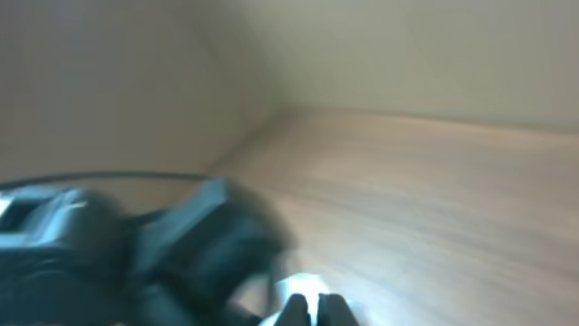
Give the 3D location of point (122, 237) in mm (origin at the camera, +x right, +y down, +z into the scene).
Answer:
(-101, 45, 262)

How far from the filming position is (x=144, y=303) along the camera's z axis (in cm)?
25.1

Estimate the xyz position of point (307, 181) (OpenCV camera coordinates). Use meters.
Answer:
(0.036, 0.035, 0.797)

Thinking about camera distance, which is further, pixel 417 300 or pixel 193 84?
pixel 193 84

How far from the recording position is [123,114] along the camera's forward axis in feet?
2.948

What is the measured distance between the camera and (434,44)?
0.647 m

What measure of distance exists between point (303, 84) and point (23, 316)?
84.1 cm

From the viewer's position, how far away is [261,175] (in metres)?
0.901

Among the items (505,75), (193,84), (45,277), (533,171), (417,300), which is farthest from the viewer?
(193,84)

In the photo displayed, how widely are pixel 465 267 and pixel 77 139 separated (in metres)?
0.751

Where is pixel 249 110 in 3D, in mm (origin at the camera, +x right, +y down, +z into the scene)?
(-97, -130, 1054)

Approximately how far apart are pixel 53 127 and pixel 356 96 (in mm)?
603

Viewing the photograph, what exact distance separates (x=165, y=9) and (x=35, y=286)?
79.7 centimetres

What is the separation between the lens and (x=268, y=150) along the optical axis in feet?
3.190

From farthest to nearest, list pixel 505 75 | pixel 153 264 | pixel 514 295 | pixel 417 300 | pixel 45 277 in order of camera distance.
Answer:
pixel 505 75 → pixel 417 300 → pixel 514 295 → pixel 153 264 → pixel 45 277

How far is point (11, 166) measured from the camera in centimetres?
80.8

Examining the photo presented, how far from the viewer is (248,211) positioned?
262mm

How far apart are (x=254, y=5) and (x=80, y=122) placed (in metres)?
0.437

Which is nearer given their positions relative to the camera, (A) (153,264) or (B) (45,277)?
(B) (45,277)

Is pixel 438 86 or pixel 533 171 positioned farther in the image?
pixel 438 86

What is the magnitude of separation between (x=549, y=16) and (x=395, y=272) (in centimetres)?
37.1

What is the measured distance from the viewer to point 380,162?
73.2 cm

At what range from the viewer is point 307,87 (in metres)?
1.010
